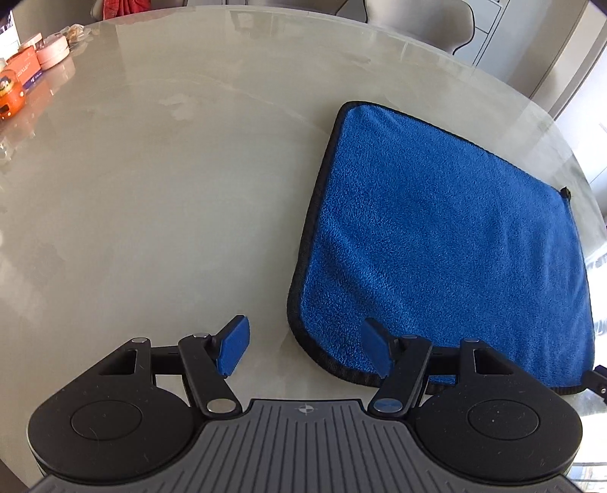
What's the distance from my viewpoint to pixel 197,182? About 20.5 cm from the camera.
Which is farther out, pixel 249,180 or pixel 315,385? Pixel 249,180.
Estimate the distance that separates pixel 335,440 and pixel 249,180. About 19.5 cm.
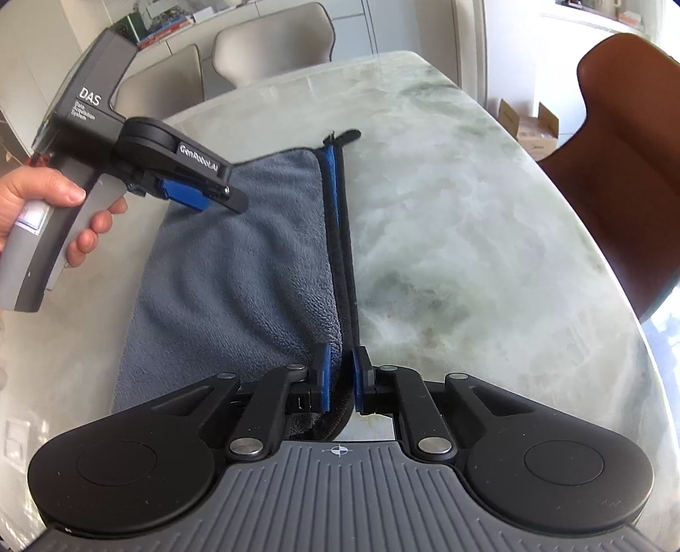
What's the distance from my viewpoint to pixel 404,398? About 7.7 cm from the camera.
Which is farther out, pixel 527,126 or pixel 533,207? Pixel 527,126.
Estimate the distance that separates pixel 210,123 and pixel 472,178. About 46.0 cm.
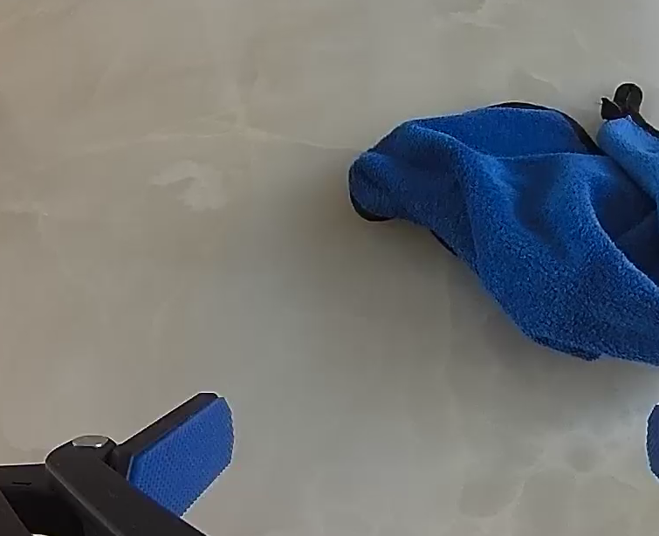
What's the distance from my viewpoint to pixel 288,450? About 29.7 cm from the camera.
Which is farther out, pixel 502,502 or pixel 188,246? Pixel 188,246.
Estimate the distance that separates pixel 288,450 and pixel 319,338. About 6.3 cm.
